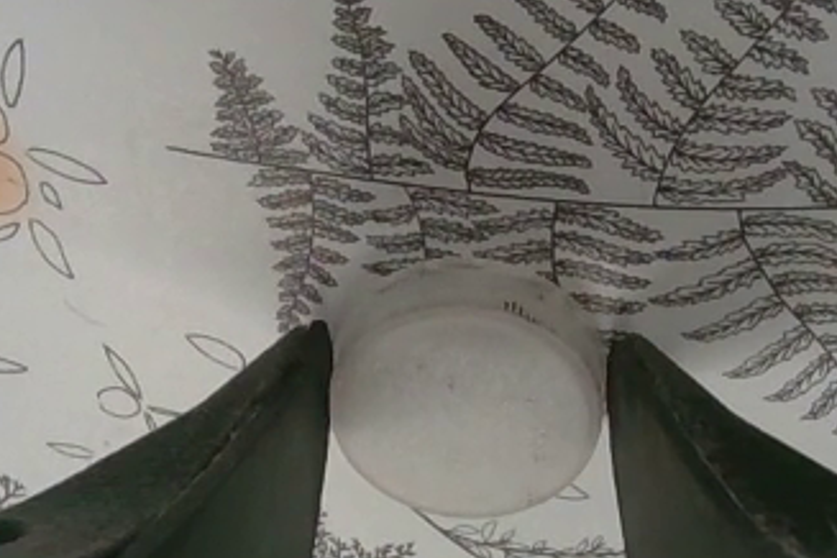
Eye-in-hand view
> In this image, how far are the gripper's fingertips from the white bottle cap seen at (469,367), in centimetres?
The fingertips are 0.5 cm from the white bottle cap seen at (469,367).
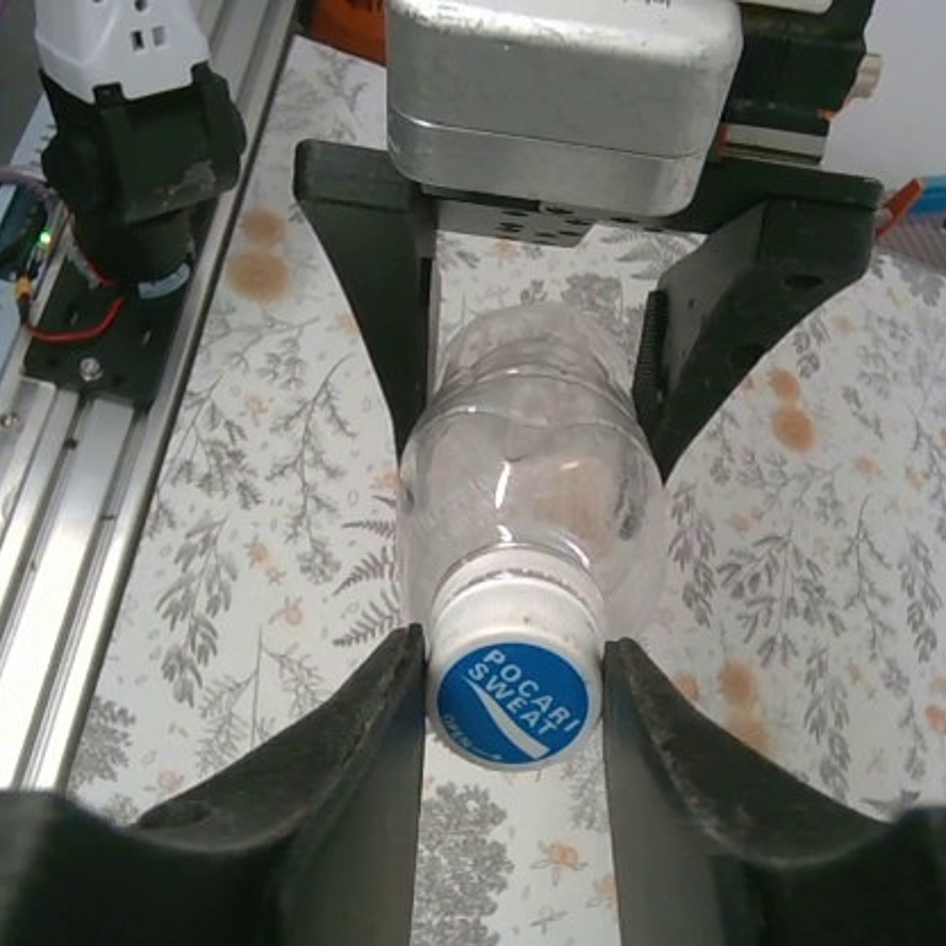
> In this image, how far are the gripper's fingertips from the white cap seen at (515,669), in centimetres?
The fingertips are 0.8 cm from the white cap seen at (515,669).
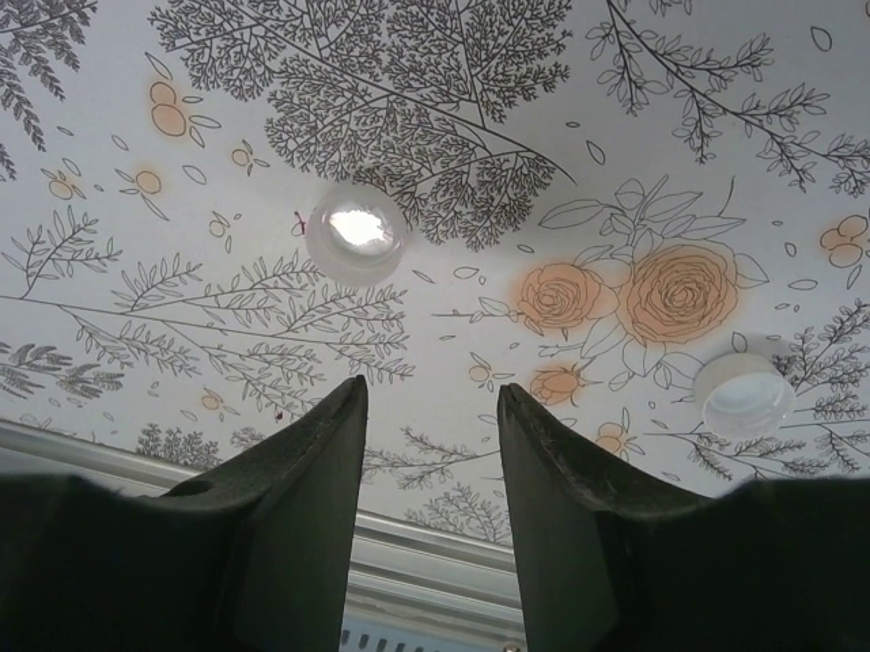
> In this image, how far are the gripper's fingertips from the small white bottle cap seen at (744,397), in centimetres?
The fingertips are 12.1 cm from the small white bottle cap seen at (744,397).
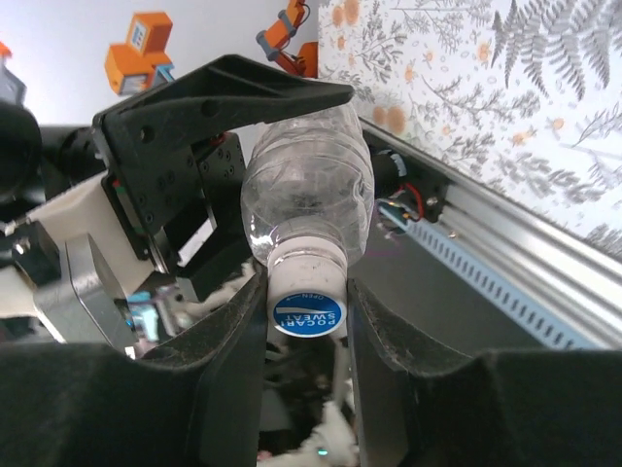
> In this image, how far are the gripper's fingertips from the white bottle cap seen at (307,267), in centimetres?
The fingertips are 1.7 cm from the white bottle cap seen at (307,267).
